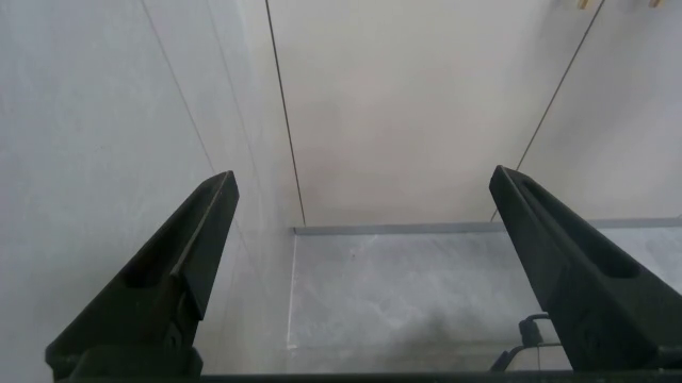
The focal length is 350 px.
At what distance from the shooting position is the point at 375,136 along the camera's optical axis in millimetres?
532

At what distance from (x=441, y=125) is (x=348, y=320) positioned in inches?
16.90

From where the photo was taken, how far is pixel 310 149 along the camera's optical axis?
0.54m

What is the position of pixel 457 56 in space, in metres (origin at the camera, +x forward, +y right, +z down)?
(0.437, 0.149, -0.174)

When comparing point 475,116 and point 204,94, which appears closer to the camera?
point 204,94

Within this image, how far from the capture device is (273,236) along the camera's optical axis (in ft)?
1.80

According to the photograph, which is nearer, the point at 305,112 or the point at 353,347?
the point at 305,112

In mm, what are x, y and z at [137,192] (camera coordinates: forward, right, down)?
(179, -106, -1)

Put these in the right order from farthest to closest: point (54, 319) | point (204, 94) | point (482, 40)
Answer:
point (482, 40) > point (204, 94) > point (54, 319)

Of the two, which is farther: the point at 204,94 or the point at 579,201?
the point at 579,201

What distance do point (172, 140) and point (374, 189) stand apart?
45.0 centimetres

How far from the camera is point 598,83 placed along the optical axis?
488 millimetres

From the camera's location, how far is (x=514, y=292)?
2.410 ft

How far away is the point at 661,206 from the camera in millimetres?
731

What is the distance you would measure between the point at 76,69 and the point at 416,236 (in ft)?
2.52

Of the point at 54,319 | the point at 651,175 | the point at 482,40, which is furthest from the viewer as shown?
the point at 651,175

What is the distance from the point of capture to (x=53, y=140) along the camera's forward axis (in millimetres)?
126

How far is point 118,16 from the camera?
0.16 metres

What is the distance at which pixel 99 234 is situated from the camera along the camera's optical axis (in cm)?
15.2

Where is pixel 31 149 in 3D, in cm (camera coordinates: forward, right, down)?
(11.7, -10.6, -1.5)

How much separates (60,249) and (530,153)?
0.63 metres

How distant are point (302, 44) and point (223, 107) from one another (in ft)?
0.51

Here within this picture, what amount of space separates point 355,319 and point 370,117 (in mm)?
422
